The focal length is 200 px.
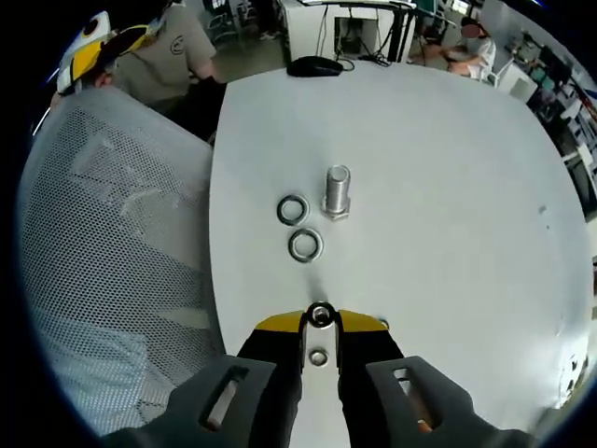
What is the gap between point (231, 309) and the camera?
0.600ft

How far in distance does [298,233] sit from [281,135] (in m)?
0.147

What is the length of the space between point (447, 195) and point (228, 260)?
281mm

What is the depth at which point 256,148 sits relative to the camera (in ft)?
0.823

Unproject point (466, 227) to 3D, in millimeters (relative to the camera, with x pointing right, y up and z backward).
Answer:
(199, -4, -199)

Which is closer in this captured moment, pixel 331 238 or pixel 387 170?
pixel 331 238

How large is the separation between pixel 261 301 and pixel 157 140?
0.238m

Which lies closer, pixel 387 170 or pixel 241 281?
pixel 241 281

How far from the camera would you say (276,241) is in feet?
0.675

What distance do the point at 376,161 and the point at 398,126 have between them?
89mm

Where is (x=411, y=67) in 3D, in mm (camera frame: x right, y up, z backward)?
(250, 398, -335)

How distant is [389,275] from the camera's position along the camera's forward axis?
0.616ft

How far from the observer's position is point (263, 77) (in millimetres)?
323

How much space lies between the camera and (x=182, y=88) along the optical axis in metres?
0.511

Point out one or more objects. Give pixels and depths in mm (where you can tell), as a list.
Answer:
- black mouse (316, 64): 287 mm
- small metal washer (322, 315): 117 mm
- threaded stud (337, 191): 165 mm
- white table (448, 187): 218 mm
- person (158, 47)

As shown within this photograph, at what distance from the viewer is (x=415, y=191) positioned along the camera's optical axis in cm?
21.7

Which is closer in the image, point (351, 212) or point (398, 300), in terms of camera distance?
point (398, 300)

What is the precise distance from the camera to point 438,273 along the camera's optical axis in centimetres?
18.4
